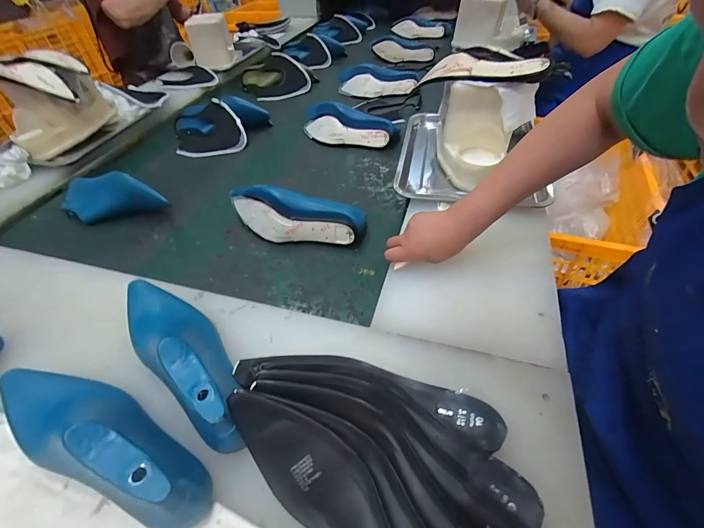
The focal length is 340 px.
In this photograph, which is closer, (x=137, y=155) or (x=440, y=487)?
(x=440, y=487)

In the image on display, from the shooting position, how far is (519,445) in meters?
0.36

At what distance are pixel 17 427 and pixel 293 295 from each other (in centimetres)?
35.5

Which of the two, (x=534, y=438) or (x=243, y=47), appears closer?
(x=534, y=438)

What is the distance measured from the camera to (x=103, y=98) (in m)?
1.02

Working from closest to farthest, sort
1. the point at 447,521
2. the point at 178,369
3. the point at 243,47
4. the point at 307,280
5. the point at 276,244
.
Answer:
the point at 447,521, the point at 178,369, the point at 307,280, the point at 276,244, the point at 243,47

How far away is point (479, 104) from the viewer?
62.1 cm

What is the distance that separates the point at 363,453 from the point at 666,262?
297 millimetres

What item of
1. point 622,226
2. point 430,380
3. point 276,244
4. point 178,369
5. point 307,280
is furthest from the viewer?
point 622,226

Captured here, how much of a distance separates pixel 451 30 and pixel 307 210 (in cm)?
164.2

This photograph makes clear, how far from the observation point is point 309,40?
5.244ft

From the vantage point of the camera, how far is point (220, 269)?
62.5 centimetres

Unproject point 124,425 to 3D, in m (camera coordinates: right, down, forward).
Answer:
(-0.206, 0.147, 0.306)

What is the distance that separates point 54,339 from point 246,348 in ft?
0.99

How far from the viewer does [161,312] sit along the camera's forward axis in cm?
44.3

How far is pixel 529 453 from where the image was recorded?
353 mm

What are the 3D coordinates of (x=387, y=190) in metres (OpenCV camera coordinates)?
(0.082, -0.168, 0.772)

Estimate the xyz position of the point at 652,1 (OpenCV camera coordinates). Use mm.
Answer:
(802, -701, 898)

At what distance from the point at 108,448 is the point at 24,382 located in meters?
0.21

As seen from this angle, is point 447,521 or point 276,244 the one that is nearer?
point 447,521

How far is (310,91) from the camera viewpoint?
1.29m

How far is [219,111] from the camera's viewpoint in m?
1.02

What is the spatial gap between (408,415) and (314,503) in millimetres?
115
